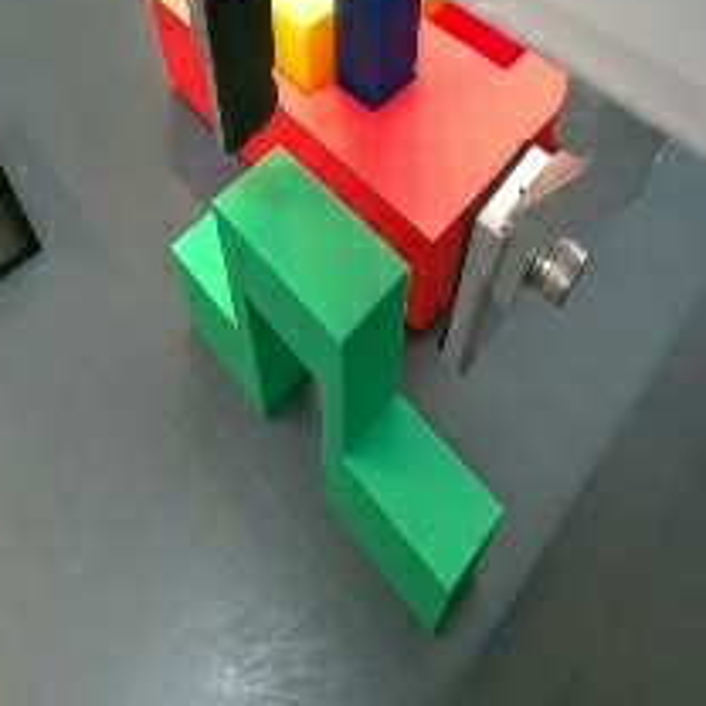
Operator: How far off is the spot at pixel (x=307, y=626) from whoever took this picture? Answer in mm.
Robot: 212 mm.
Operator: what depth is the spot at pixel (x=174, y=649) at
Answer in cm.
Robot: 20.7 cm.
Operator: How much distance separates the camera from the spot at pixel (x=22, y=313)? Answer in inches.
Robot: 10.8 in.
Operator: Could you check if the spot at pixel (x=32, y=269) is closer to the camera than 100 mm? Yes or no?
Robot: No.
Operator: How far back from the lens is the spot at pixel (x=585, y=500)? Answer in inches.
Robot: 8.7 in.
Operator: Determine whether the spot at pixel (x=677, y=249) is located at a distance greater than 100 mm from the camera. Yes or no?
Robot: Yes.
